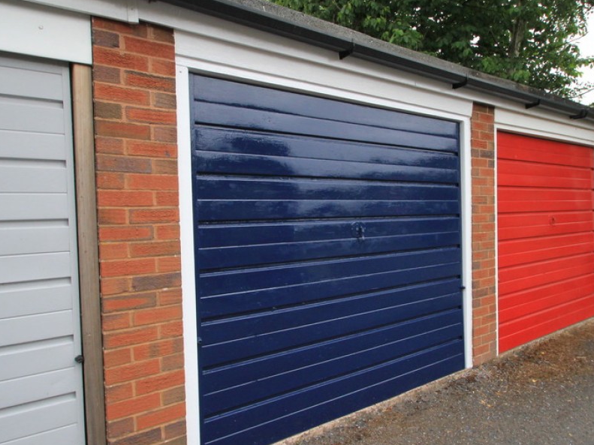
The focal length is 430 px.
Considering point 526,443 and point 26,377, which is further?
point 526,443

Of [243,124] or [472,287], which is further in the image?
[472,287]

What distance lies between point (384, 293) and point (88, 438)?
217 cm

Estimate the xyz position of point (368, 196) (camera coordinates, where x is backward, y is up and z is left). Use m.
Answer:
(-3.42, 0.21, -0.58)

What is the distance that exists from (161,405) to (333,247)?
58.3 inches

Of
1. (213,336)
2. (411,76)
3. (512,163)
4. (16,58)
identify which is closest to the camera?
(16,58)

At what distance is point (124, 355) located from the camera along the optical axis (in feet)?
7.82

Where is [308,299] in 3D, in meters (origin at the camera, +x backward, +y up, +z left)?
(-3.11, -0.55, -0.09)

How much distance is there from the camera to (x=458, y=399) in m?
3.53

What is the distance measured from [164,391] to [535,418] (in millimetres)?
2684

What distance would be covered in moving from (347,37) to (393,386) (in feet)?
9.17

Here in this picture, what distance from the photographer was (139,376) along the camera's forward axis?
95.4 inches

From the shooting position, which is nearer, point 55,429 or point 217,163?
point 55,429

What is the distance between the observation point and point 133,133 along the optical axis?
240 cm

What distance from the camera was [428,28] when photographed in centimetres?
739

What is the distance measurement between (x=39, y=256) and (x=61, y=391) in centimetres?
67

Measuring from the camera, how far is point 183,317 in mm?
2573

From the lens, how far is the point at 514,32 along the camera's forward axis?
7182 mm

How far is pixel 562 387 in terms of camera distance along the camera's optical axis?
3.65m

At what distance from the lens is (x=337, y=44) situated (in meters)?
3.00

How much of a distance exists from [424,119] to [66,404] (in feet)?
10.6

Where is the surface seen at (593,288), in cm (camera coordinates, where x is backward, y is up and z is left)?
(-564, -93, -415)

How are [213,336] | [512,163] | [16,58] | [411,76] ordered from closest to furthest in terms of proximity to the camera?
[16,58], [213,336], [411,76], [512,163]
